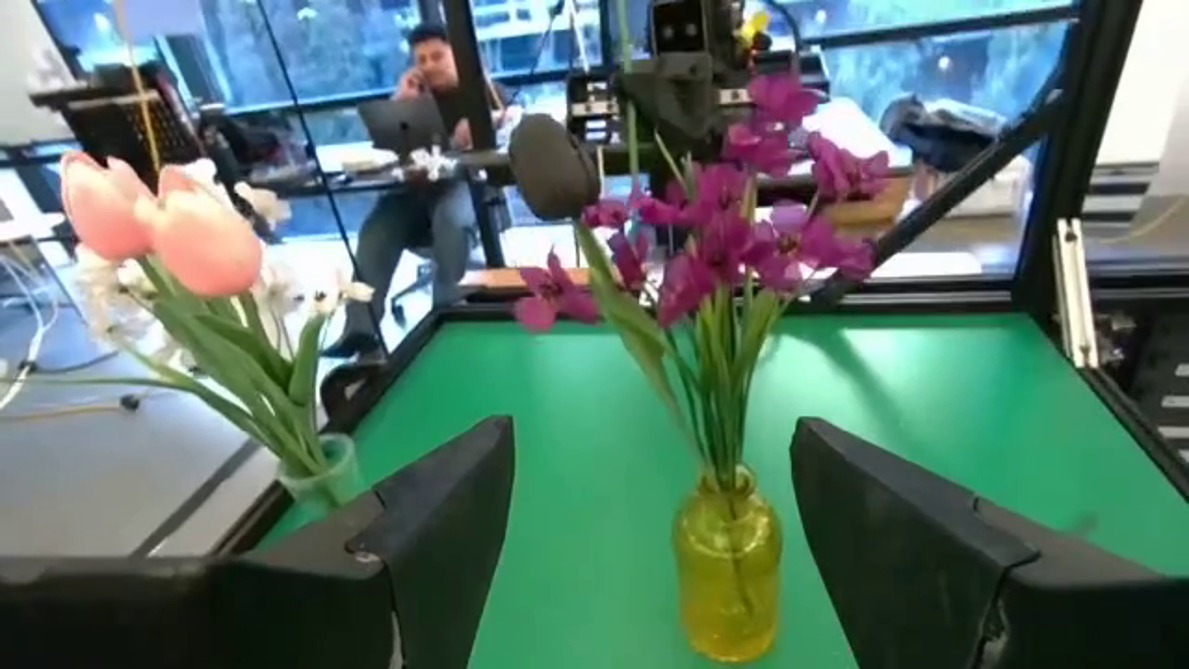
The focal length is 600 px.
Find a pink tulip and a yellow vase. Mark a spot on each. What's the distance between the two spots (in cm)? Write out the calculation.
Pink tulip: pixel (101, 192), depth ~ 24.6 cm
Yellow vase: pixel (729, 541), depth ~ 32.2 cm
Gap in the image plane ~ 32.3 cm
Depth gap = 32.2 - 24.6 = 7.6 cm
Straight-line distance = sqrt(gap in the image plane**2 + depth gap**2) = sqrt(32.3**2 + 7.6**2) = 33.2 cm
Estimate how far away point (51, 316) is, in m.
3.506
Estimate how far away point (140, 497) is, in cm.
202.6
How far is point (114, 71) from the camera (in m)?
1.933
